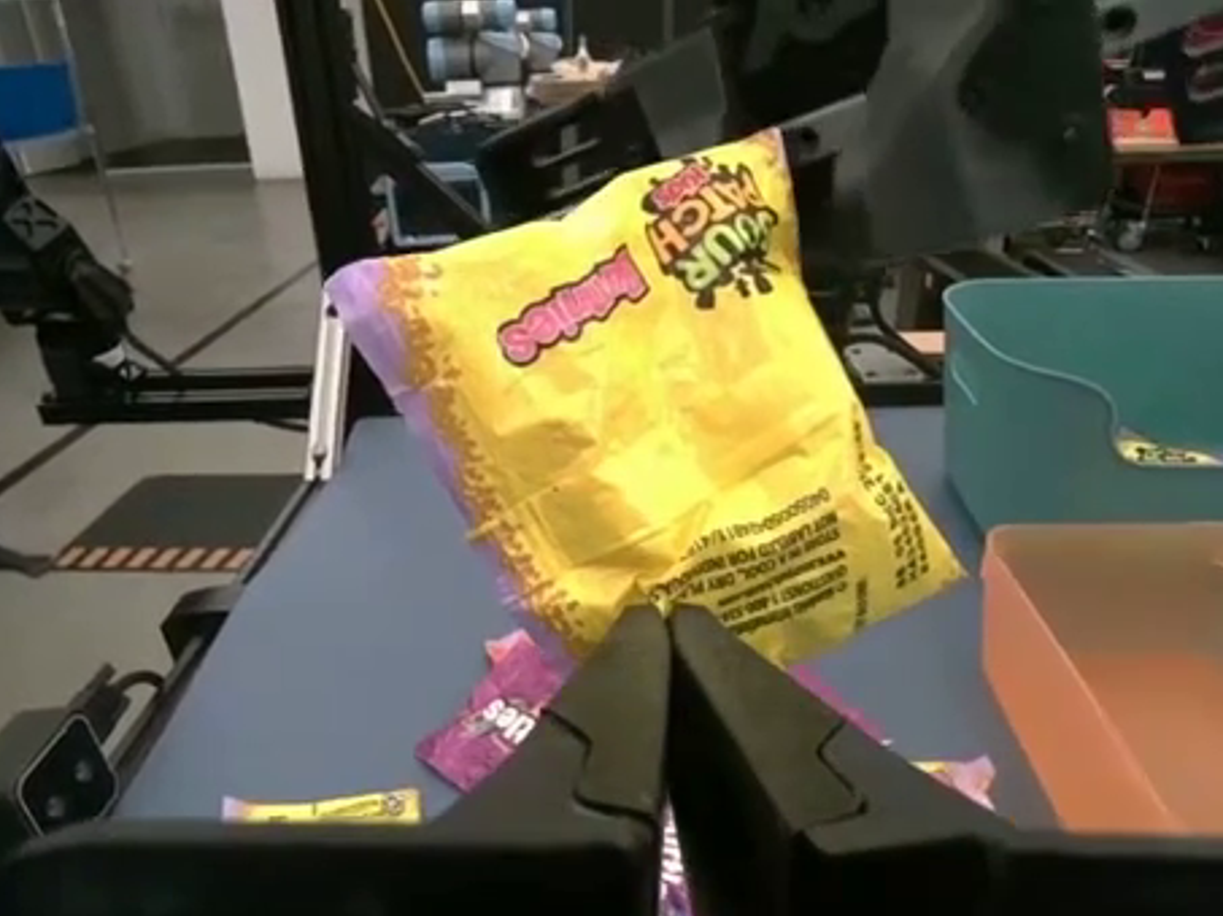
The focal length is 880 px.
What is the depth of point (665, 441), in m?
0.12
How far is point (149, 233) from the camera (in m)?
4.77
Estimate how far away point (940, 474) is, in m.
0.58
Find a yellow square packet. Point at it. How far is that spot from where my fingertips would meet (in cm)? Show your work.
Where the fingertips would meet: at (674, 634), depth ≈ 10.9 cm
Yellow square packet: at (598, 349), depth ≈ 11.6 cm
Ahead = object depth - fingertip depth = 11.6 - 10.9 = 0.7 cm
Right of the fingertips ≈ -0.9 cm
Down from the fingertips ≈ -3.6 cm
Total distance = √(ahead² + right² + down²) = √(0.7² + (-0.9)² + (-3.6)²) = 3.8 cm
